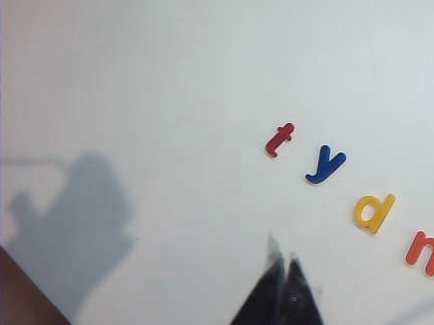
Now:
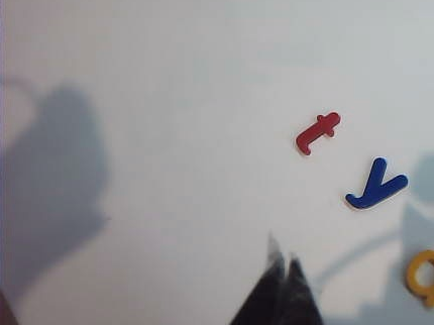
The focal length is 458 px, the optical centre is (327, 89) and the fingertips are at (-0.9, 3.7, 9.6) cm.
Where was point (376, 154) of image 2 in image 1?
[321, 143]
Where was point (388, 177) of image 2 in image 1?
[332, 156]
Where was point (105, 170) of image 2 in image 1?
[128, 205]
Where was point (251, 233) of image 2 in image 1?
[245, 228]
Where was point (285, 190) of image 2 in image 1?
[262, 184]
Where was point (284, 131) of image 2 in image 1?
[256, 145]
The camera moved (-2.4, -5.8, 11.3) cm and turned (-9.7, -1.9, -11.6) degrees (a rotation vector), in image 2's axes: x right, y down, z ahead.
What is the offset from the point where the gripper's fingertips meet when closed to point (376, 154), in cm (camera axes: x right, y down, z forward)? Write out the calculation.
In image 1: (321, 143)
Lens distortion: small
Without the rotation = (321, 143) rotated by (9.7, 1.9, 11.6) degrees = (333, 65)
Shift in y = 65 − 154 = -89 px
Pixels from centre = 65 − 89 = -24 px
Depth = (focal length × move down − pixels from centre × move ahead) / shift = (458 × (-5.8) − (-24) × 11.3) / (-89) = (-2656.4 − (-271.2)) / (-89) = -2385.2 / (-89) = 26.8 cm
Right of the camera = (x − centre x) × depth / focal length = (376 − 327) × 26.8 / 458 = 2.9 cm
Down from the camera = (y − centre y) × depth / focal length = (154 − 89) × 26.8 / 458 = 3.8 cm
Offset = (right, down, depth) − fingertips = (2.9, 3.8, 26.8) − (-0.9, 3.7, 9.6) = (3.8, 0.1, 17.2) cm
Would closing now pinch that exact spot? no
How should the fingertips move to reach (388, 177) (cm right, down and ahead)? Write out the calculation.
In image 1: (332, 156)
Lens distortion: small
Without the rotation = (332, 156) rotated by (9.7, 1.9, 11.6) degrees = (341, 80)
Shift in y = 80 − 177 = -97 px
Pixels from centre = 80 − 89 = -9 px
Depth = (focal length × move down − pixels from centre × move ahead) / shift = (458 × (-5.8) − (-9) × 11.3) / (-97) = (-2656.4 − (-101.7)) / (-97) = -2554.7 / (-97) = 26.3 cm
Right of the camera = (x − centre x) × depth / focal length = (388 − 327) × 26.3 / 458 = 3.5 cm
Down from the camera = (y − centre y) × depth / focal length = (177 − 89) × 26.3 / 458 = 5.1 cm
Offset = (right, down, depth) − fingertips = (3.5, 5.1, 26.3) − (-0.9, 3.7, 9.6) = (4.4, 1.4, 16.7) cm
Would closing now pinch that exact spot? no
